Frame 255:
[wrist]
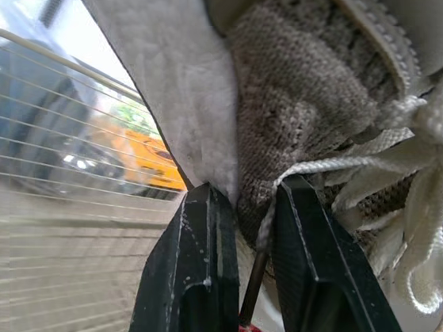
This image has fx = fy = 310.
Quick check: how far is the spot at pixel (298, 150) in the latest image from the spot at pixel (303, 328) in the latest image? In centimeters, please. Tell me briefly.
Roughly 3.9 centimetres in a straight line.
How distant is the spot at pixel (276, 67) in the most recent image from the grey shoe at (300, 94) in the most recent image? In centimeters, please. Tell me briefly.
~0.7 centimetres
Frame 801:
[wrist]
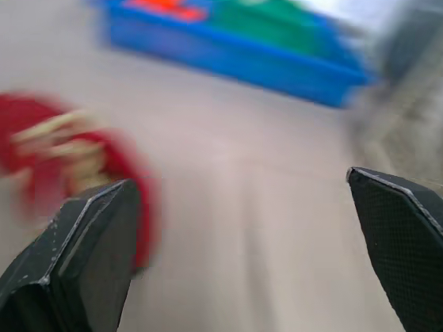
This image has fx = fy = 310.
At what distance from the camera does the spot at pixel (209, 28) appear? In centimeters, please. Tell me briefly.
Around 31.9 centimetres.
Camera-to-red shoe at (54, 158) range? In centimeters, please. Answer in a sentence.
The camera is 16.3 centimetres from the red shoe at (54, 158).
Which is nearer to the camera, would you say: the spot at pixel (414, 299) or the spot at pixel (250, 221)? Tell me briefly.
The spot at pixel (414, 299), by the look of it.
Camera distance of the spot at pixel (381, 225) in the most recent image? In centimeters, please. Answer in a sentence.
Its depth is about 8.1 centimetres.
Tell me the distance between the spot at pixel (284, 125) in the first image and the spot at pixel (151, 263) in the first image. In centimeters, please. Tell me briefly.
Looks like 4.2 centimetres.
